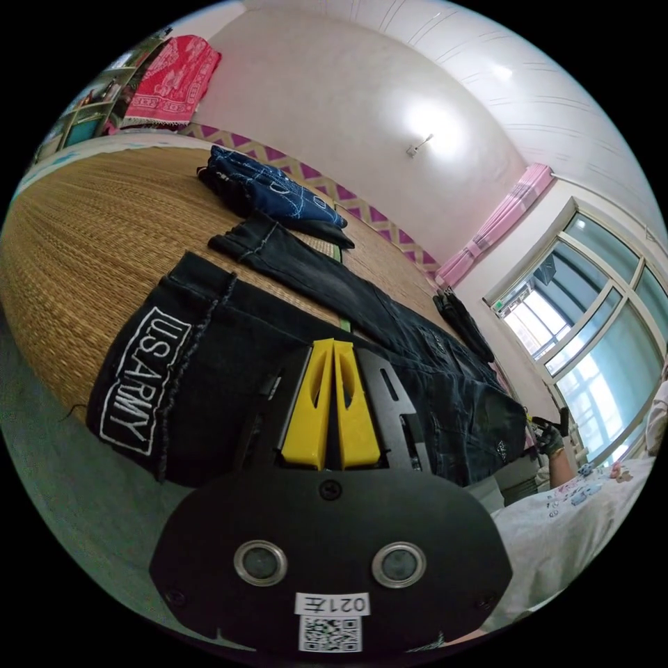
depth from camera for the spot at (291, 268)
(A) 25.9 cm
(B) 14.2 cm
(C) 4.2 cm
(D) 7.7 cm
(A)

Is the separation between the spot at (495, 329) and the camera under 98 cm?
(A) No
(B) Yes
(A)

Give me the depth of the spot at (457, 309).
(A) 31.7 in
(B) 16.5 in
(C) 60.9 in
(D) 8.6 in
(A)

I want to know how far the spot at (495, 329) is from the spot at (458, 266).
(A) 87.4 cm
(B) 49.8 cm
(A)

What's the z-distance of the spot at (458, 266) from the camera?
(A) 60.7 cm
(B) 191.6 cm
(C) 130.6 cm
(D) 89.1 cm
(B)

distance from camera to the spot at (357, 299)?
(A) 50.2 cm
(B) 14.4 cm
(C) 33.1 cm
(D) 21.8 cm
(C)

